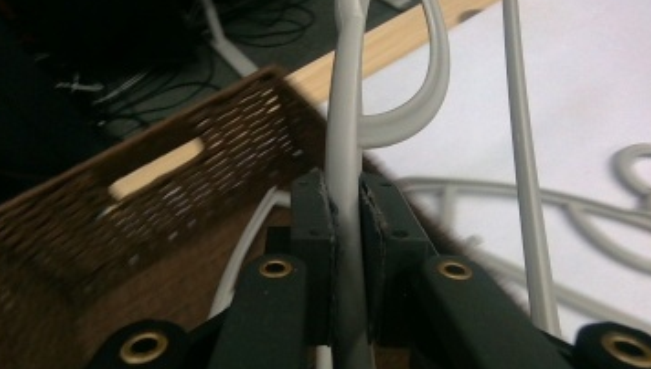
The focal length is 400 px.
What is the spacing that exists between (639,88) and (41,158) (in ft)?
4.439

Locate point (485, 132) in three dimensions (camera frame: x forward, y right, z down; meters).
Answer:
(0.428, 0.168, -0.055)

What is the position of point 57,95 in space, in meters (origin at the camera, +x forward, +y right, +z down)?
(1.067, -0.752, -0.249)

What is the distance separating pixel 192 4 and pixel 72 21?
0.574 m

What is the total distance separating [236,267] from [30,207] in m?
0.164

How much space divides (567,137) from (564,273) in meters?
0.152

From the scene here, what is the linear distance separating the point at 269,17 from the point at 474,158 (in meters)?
1.711

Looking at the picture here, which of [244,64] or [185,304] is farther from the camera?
[244,64]

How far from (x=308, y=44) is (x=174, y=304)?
155.6 cm

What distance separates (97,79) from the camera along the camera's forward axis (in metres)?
1.380

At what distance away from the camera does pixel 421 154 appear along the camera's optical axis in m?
0.420

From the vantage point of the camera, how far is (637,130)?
0.408 m

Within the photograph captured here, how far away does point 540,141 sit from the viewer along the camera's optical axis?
413 millimetres

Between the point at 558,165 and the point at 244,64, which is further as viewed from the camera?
the point at 244,64

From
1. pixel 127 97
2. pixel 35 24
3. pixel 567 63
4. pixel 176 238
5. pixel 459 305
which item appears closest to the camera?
pixel 459 305

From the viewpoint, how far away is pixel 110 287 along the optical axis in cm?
35.2

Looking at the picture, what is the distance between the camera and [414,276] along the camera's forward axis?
7.5 cm

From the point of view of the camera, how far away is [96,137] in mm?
1208

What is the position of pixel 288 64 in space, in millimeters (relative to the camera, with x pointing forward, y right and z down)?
(1653, -159, -502)

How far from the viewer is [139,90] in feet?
5.206

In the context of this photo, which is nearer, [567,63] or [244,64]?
[567,63]

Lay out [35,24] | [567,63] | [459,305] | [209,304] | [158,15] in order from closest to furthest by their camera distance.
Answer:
[459,305] < [209,304] < [567,63] < [35,24] < [158,15]

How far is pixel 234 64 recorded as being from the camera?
1.649m
